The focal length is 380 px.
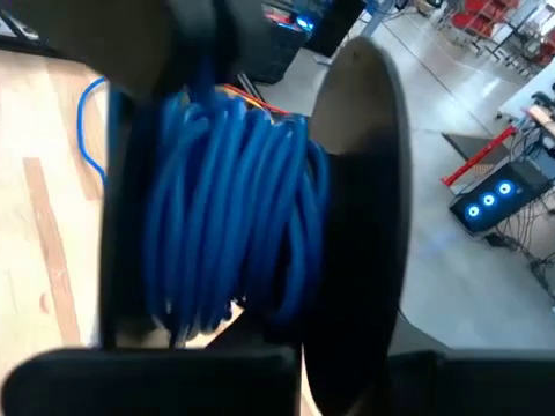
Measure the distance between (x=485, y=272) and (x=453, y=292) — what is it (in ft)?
1.525

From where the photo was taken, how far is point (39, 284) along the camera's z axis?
0.923 ft

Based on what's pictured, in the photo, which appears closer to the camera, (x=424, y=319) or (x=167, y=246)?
(x=167, y=246)

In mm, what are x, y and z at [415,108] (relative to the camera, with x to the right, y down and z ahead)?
(1341, -974, 3624)

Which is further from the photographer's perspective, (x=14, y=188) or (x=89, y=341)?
(x=14, y=188)

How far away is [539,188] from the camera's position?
2.251 m

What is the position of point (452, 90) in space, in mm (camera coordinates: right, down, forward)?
(2212, -1486, 4707)

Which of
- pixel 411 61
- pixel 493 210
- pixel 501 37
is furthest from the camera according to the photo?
pixel 501 37

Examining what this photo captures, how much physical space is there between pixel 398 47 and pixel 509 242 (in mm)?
3018

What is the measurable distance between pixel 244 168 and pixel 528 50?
663.8cm

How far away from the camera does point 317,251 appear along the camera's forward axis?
80 millimetres

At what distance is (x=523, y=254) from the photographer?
276.6 cm

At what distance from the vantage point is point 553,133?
2284mm

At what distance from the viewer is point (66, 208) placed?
33.0 centimetres

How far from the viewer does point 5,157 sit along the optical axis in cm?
33.0

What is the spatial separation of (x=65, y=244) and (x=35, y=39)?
0.892ft

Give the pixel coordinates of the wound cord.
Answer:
(246,266)

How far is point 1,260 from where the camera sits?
277mm

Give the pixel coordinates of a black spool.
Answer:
(364, 173)

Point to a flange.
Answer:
(370,231)
